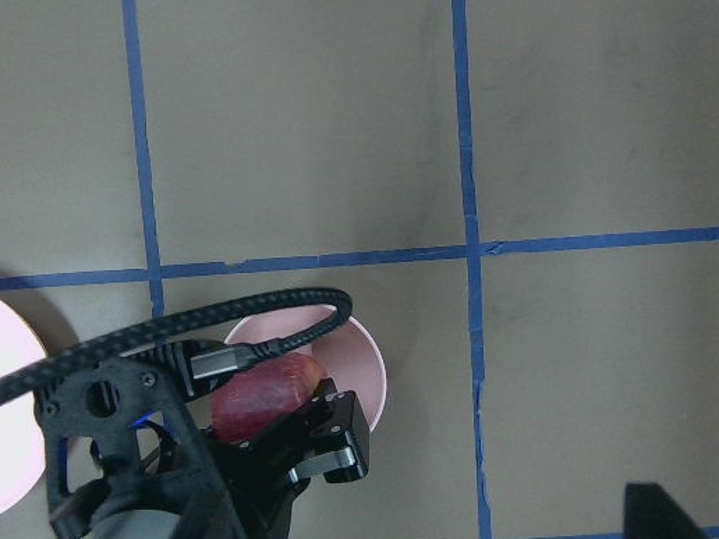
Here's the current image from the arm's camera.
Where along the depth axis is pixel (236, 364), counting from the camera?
0.316 m.
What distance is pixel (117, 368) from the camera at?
0.258 m.
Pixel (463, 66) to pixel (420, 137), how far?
0.060 m.
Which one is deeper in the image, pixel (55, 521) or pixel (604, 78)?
Pixel (604, 78).
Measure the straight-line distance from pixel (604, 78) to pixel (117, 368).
0.387 m.
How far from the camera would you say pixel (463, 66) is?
0.469 m.
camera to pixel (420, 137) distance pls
0.475 m.
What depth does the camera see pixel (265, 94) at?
0.476 m.
